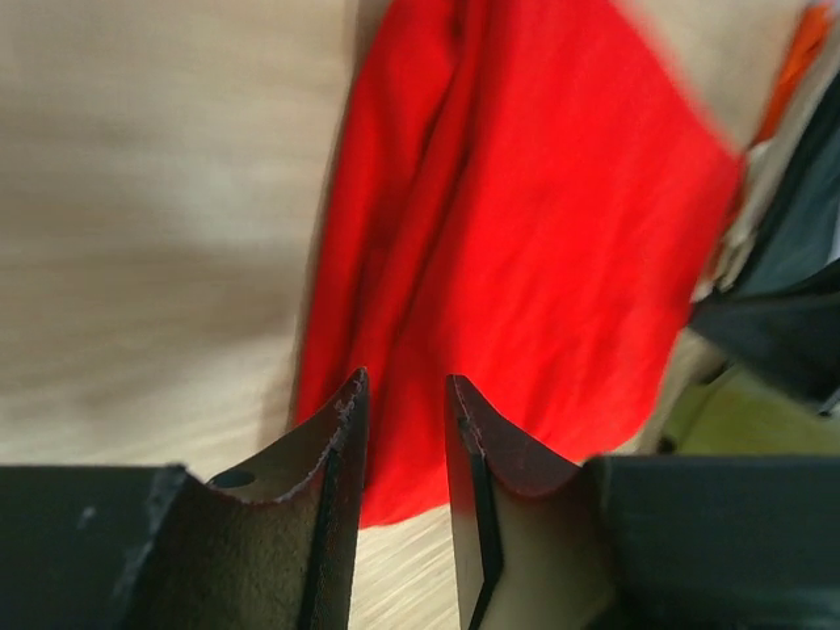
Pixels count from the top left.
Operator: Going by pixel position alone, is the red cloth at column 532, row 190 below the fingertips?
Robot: no
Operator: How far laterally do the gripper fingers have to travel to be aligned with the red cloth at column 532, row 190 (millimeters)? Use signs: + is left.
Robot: -47
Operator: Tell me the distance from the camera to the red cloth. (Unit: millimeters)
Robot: 198
